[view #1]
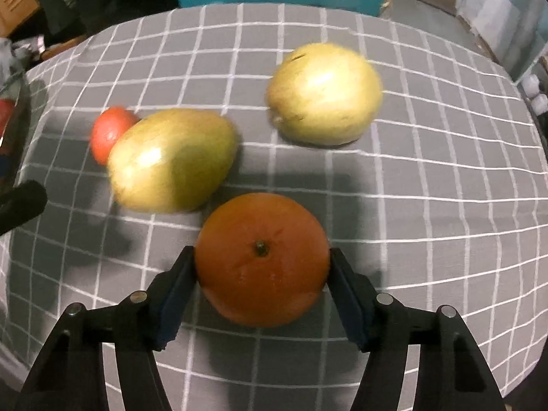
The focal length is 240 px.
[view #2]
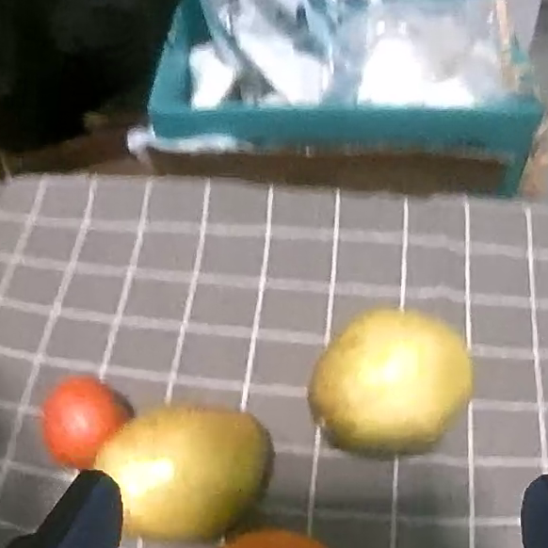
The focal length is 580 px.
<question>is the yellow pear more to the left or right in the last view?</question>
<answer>right</answer>
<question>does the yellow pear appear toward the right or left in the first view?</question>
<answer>left</answer>
